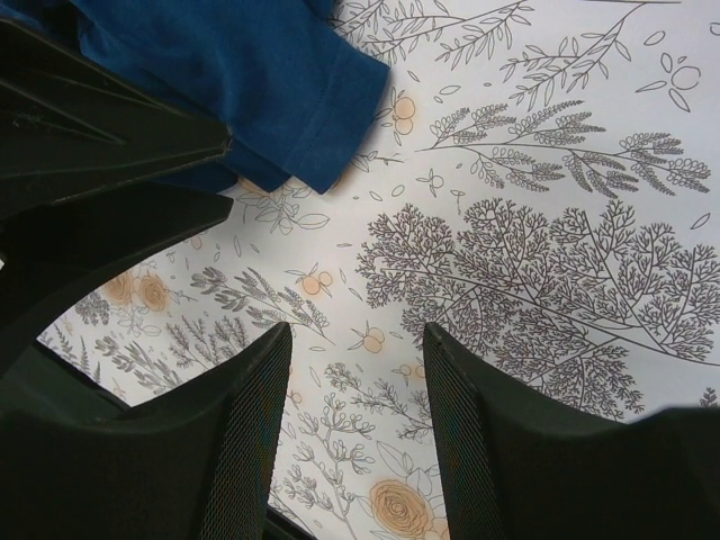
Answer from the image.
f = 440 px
Question: distance from the point at (x=162, y=327) to the navy sleeve near (x=259, y=79)?
Answer: 8.3 in

Question: is the point at (x=208, y=330) behind the navy sleeve near (x=259, y=79) depth-wise
(yes/no)
Answer: Yes.

Question: Find the distance between the point at (x=344, y=231) and the camera.
Answer: Looks like 9.1 in.

Question: What is the depth value of the point at (x=349, y=487)?
Answer: Somewhere near 10.8 in.

Question: Identify the one closer to the camera: the point at (x=683, y=329) or the point at (x=505, y=377).
Answer: That would be the point at (x=505, y=377).

